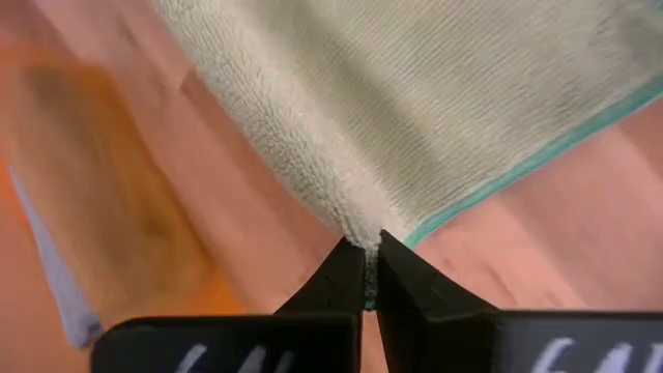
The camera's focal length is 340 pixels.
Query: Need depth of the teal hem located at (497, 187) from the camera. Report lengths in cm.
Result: 13.1 cm
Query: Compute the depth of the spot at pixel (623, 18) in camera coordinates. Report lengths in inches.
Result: 4.2 in
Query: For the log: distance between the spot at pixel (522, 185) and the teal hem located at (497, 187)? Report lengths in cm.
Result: 0.9 cm
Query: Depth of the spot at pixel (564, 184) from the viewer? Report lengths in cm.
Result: 12.3 cm
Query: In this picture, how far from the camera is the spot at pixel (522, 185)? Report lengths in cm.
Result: 12.8 cm
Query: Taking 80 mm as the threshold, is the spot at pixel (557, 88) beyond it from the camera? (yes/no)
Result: yes
